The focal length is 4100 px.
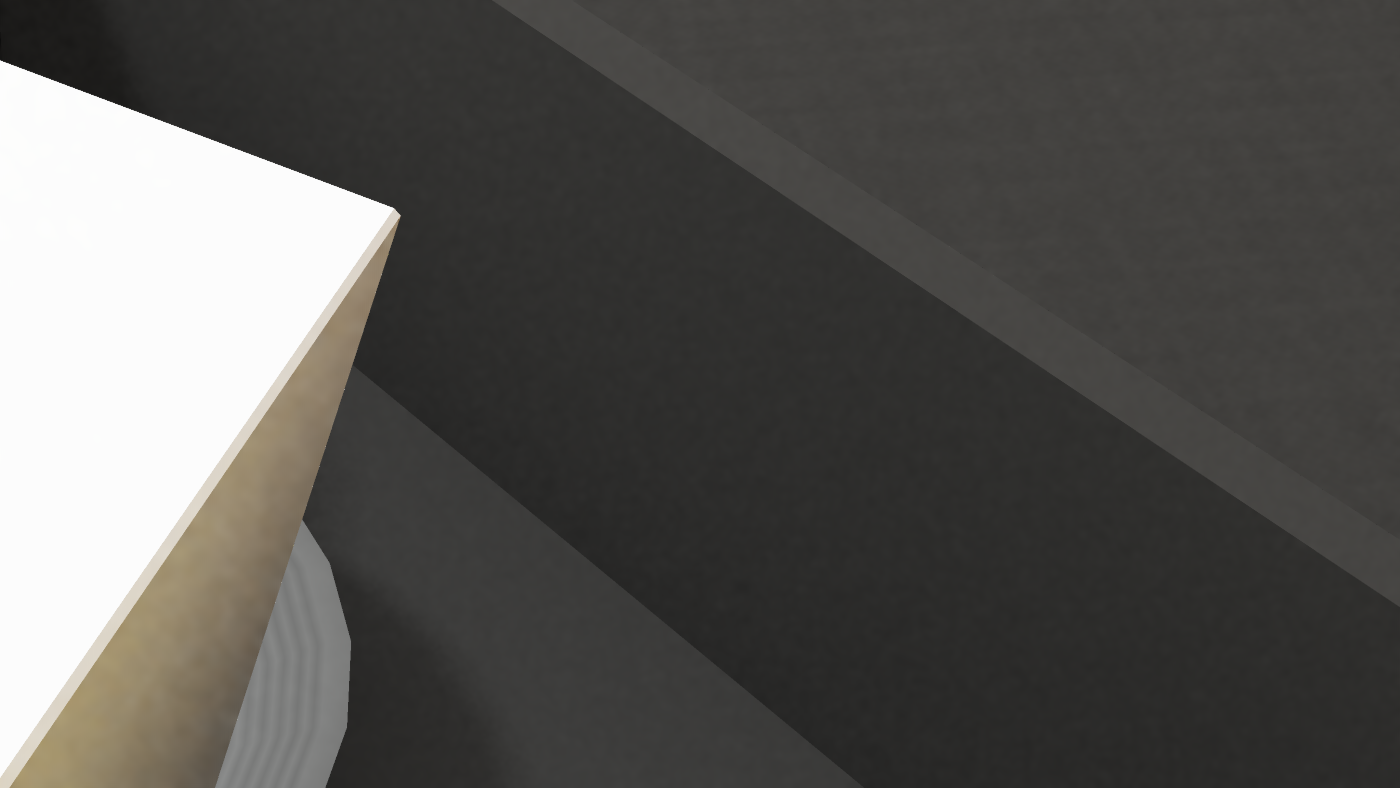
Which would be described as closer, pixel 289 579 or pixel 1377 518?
pixel 289 579

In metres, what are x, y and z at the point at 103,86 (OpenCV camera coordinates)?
(-0.092, -0.048, 0.634)

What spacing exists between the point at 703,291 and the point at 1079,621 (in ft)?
0.242

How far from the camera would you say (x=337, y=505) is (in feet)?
1.814

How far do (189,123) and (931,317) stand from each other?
0.611ft

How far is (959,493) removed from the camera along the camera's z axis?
1.518 ft

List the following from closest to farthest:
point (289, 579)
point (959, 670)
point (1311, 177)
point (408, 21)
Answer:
point (959, 670), point (289, 579), point (408, 21), point (1311, 177)

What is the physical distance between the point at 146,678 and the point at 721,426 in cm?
15.9

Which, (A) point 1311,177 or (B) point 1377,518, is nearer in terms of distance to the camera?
(B) point 1377,518

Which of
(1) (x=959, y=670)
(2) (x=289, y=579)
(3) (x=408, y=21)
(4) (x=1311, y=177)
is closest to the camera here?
(1) (x=959, y=670)

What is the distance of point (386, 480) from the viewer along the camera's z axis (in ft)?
1.833

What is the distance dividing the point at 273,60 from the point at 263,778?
5.72 inches

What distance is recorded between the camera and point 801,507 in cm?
49.3

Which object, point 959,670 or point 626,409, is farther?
point 626,409

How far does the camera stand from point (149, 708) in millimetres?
363

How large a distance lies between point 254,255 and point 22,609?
8.0cm

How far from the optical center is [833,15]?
70.0 cm

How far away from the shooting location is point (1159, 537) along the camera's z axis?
1.420 ft

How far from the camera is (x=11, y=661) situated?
0.314 meters

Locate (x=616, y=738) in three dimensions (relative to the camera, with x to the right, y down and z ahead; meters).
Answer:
(-0.010, 0.043, 0.506)

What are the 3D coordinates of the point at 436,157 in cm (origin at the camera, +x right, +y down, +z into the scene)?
(-3.5, -3.2, 54.7)

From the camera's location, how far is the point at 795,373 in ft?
1.593

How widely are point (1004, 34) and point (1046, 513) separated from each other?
0.842 feet
